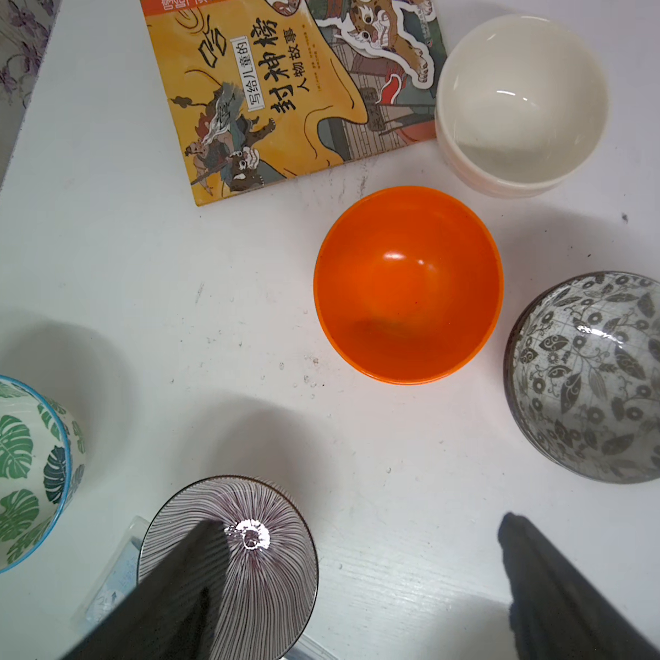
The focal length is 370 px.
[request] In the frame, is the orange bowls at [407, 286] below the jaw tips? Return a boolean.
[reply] false
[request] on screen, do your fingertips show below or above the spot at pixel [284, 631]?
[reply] above
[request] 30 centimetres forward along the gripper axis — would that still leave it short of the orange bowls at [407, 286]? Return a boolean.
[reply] false
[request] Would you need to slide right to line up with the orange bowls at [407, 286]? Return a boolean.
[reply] true
